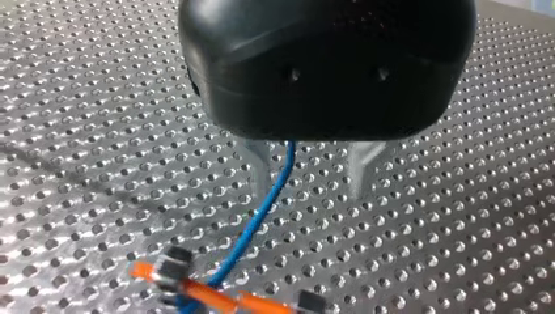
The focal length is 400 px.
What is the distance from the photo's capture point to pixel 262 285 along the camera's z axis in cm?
25.4

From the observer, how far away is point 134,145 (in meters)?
0.32

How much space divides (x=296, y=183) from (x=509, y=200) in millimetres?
180

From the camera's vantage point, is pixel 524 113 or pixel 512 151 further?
pixel 524 113

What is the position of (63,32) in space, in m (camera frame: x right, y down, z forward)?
(-0.221, -0.136, 0.407)

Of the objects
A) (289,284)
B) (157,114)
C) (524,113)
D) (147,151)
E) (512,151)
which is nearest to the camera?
(289,284)

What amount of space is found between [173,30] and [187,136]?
16.5cm

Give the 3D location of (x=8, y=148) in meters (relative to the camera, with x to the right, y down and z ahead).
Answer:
(-0.205, -0.013, 0.300)

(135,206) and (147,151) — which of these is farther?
(147,151)

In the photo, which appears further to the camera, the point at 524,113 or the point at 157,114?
the point at 524,113

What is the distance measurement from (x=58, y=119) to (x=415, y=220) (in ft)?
0.97

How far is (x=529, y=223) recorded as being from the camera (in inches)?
12.59

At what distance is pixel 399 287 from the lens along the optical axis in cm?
26.7

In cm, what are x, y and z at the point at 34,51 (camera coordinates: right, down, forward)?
(-23.5, -10.9, 38.0)

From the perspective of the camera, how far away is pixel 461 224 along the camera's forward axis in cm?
31.1

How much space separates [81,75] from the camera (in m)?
0.37

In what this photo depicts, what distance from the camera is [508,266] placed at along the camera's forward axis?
28.9 centimetres

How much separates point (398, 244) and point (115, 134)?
9.36 inches

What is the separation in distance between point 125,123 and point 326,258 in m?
0.20

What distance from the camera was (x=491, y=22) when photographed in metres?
0.55

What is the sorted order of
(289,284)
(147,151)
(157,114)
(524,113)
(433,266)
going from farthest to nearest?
1. (524,113)
2. (157,114)
3. (147,151)
4. (433,266)
5. (289,284)

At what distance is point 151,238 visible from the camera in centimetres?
26.6

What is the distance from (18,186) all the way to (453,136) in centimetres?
36.4
